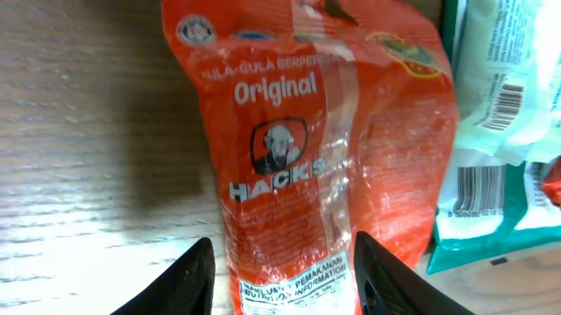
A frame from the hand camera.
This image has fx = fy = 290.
[request] What's the z-distance of the spot at (322, 66) from the camera, in cm? Round it. Leave out the unit.
[reply] 8
[request] How far is the spot at (25, 135) from the spot at (493, 124), in cm? Round it. Leave out the unit.
[reply] 20
[request] Depth to the spot at (98, 26), please. Measure in cm. Round it. Leave out the unit.
[reply] 10
[request] Give me the depth of the barcode seen at (478, 187). Measure in cm. Round it. Leave out the unit.
[reply] 17
[request] Estimate the camera's range to the spot at (192, 31). Measure in cm. Round it. Leave out the unit.
[reply] 8
[request] Would you say the spot at (493, 124) sits under 20cm away from the camera? (Y/N)
[reply] Y.
